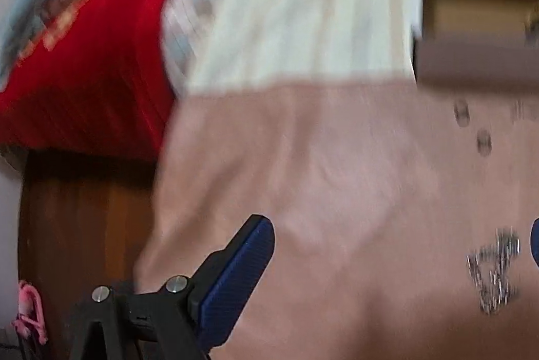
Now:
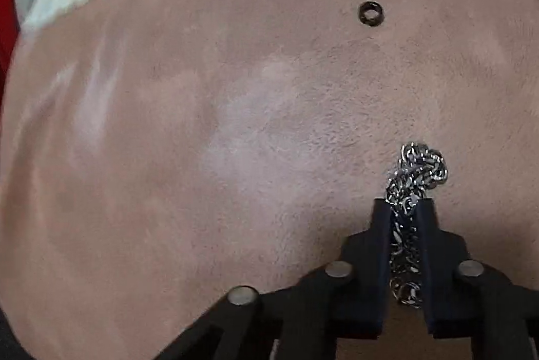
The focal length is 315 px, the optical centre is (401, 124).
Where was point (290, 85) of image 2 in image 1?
[434, 185]
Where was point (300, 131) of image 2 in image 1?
[439, 213]
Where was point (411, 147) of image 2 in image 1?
[500, 227]
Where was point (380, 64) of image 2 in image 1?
[487, 176]
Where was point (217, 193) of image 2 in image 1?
[386, 244]
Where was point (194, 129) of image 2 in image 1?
[372, 205]
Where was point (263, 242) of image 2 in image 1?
[411, 273]
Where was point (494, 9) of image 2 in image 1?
out of view
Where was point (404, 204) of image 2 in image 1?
[493, 258]
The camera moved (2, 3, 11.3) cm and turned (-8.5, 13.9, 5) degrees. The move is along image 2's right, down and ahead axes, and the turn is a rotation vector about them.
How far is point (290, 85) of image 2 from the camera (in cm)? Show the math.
Match in image 1: (434, 185)
Lens distortion: too large to triangulate
Estimated depth: about 14.1 cm
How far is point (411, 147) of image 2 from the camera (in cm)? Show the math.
Match in image 1: (500, 227)
Lens distortion: too large to triangulate
Estimated depth: about 14.0 cm
